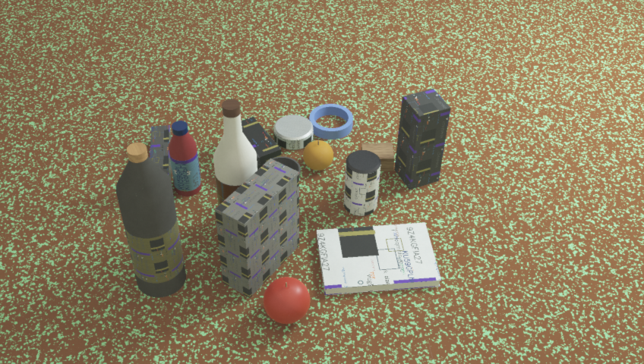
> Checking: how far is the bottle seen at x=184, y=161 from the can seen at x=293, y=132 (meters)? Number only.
0.27
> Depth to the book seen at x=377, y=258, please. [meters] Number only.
1.43
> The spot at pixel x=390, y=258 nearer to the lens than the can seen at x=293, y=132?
yes
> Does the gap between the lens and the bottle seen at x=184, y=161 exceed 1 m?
yes
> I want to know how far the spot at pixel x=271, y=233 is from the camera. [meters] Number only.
1.36
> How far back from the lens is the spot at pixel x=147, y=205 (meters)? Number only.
1.23
